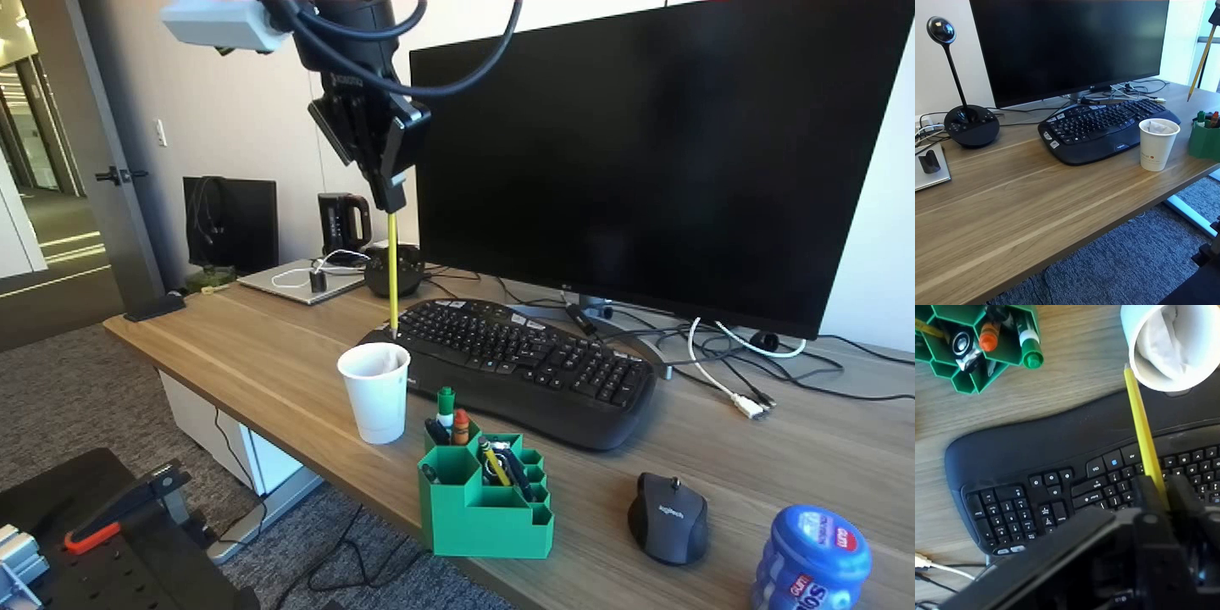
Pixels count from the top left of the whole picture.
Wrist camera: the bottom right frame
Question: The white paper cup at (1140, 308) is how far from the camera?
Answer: It's about 34.1 centimetres away.

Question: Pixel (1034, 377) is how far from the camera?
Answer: It's about 46.4 centimetres away.

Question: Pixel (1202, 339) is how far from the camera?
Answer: It's about 35.9 centimetres away.

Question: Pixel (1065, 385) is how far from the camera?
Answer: It's about 47.2 centimetres away.

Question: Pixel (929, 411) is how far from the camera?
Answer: It's about 48.2 centimetres away.

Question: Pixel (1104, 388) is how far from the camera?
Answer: It's about 47.7 centimetres away.

